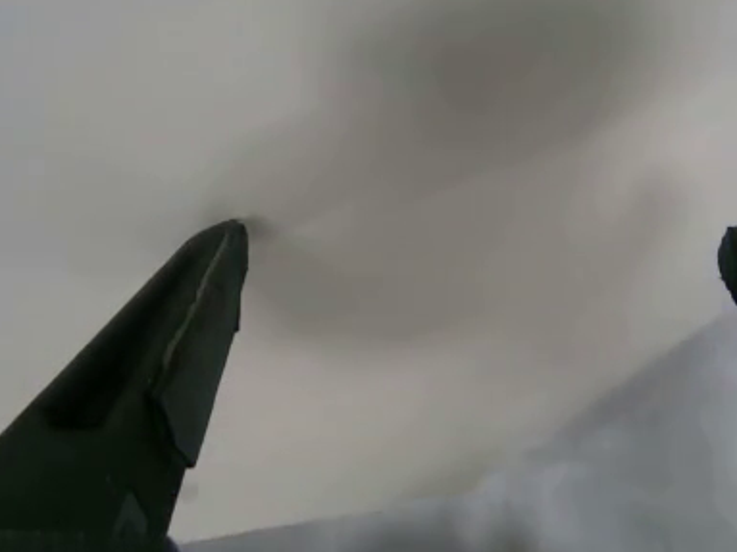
Report the depth value at the point at (568, 508). Roughly is fine.
Answer: 65 centimetres
Give me the range from the camera to the point at (676, 508). Roughly is fine.
Answer: 60 centimetres
Please determine how far apart the point at (568, 508) and the point at (601, 537) are. Roughly is fine.
Answer: 4 centimetres
